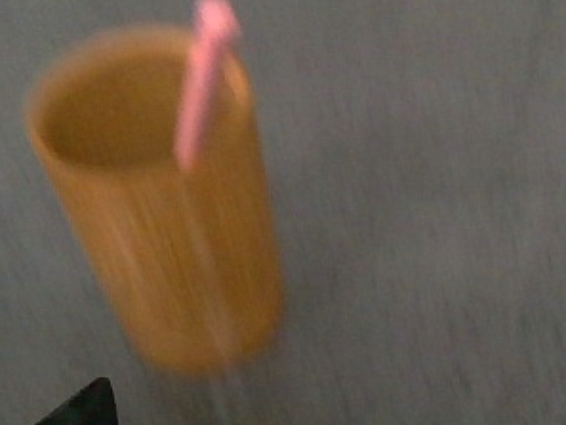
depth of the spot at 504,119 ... 442 millimeters
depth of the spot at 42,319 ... 370 millimeters
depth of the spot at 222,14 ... 180 millimeters
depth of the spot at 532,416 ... 315 millimeters
